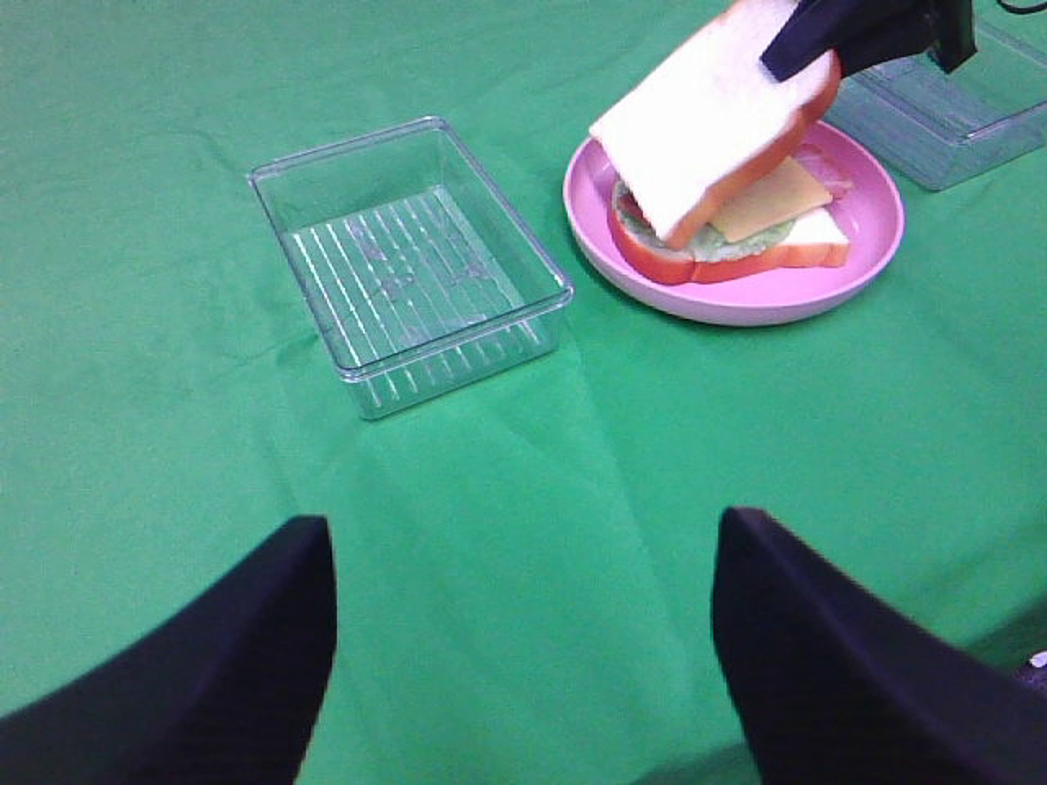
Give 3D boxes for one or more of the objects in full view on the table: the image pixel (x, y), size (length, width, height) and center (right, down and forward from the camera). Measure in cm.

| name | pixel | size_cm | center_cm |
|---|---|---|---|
| clear plastic basket | [419, 280] | [19.0, 13.0, 4.7] | [-7.1, -8.2, 48.6] |

